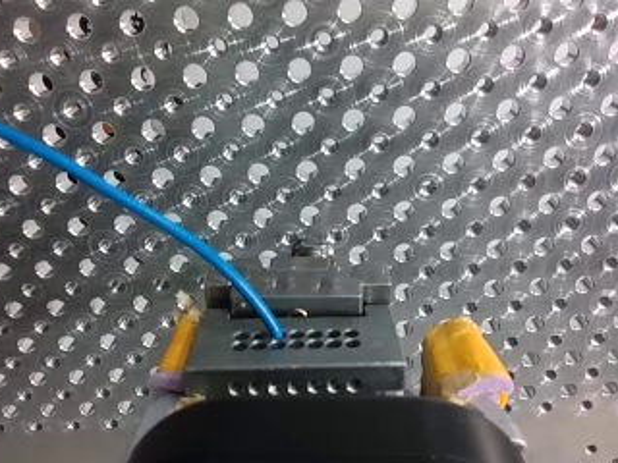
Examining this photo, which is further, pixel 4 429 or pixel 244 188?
pixel 4 429

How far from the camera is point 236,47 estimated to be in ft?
0.721

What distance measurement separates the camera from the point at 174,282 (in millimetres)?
262

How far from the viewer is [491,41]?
0.215 m

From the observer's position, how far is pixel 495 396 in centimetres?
11.5

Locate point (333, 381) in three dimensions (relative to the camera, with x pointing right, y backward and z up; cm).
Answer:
(0.5, -12.0, -3.1)

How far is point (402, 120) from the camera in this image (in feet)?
0.751

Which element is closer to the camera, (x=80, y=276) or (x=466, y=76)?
(x=466, y=76)

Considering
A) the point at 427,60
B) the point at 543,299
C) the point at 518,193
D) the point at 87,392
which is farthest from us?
the point at 87,392

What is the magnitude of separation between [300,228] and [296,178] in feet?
0.074

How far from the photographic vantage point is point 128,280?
263 millimetres

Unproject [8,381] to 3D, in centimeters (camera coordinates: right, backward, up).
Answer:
(-14.7, -28.8, -7.4)

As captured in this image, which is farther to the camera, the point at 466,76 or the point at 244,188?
the point at 244,188

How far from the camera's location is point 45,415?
29.7 cm

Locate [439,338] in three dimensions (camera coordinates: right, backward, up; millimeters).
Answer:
(30, -133, -25)

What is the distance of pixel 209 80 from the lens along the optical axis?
22.5 centimetres

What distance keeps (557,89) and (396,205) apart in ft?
0.246

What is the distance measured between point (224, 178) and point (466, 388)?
6.02 inches

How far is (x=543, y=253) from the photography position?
0.819 ft

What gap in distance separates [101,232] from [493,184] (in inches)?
6.58

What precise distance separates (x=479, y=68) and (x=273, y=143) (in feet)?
0.276

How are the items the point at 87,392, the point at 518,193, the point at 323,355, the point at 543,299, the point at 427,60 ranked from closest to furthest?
the point at 323,355, the point at 427,60, the point at 518,193, the point at 543,299, the point at 87,392

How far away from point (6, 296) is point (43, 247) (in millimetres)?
33
